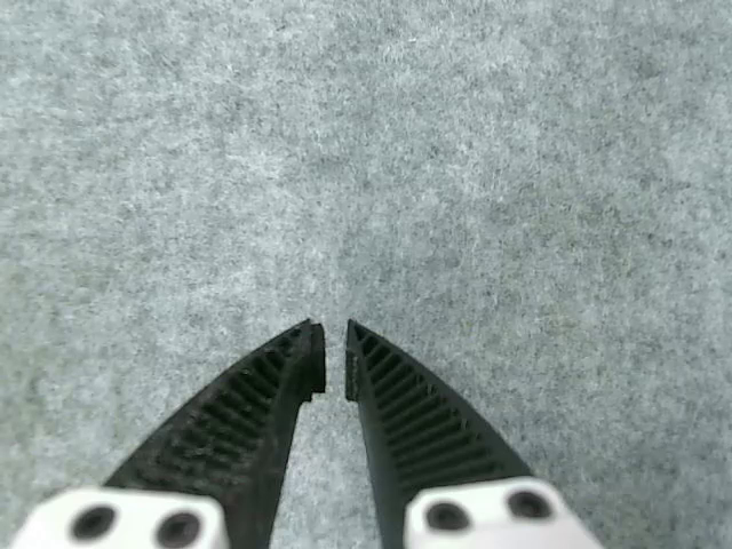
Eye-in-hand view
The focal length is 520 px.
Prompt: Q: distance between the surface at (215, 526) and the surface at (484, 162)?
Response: The distance is about 5.0 in.

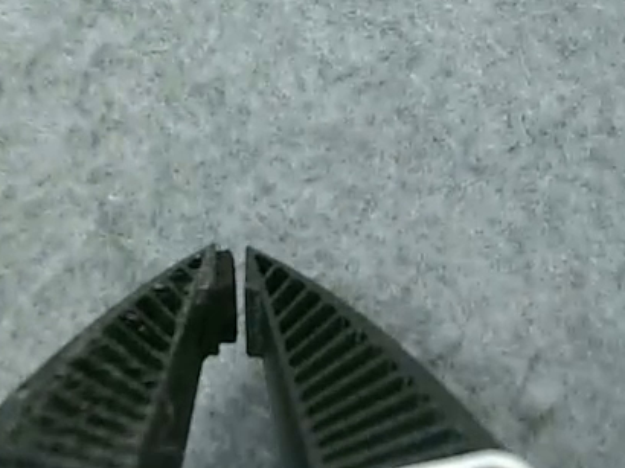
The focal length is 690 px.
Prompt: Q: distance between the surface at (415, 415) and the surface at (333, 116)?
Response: The distance is about 3.8 in.

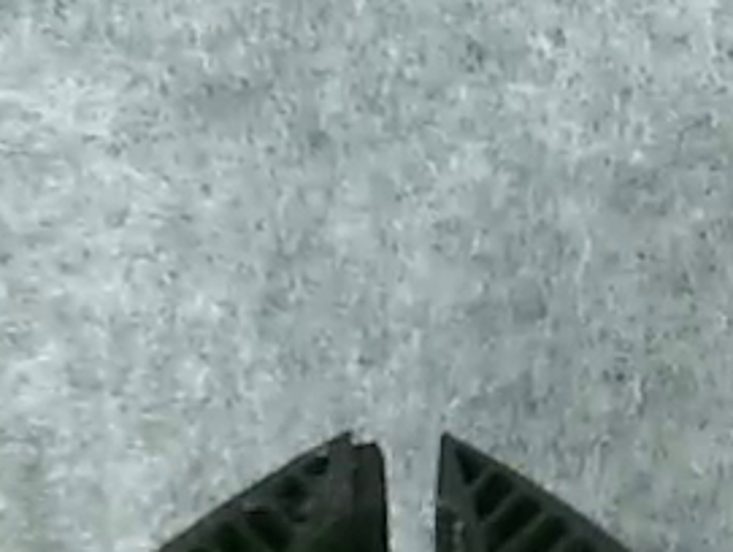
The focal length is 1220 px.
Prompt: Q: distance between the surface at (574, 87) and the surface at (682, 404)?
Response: The distance is about 1.8 in.

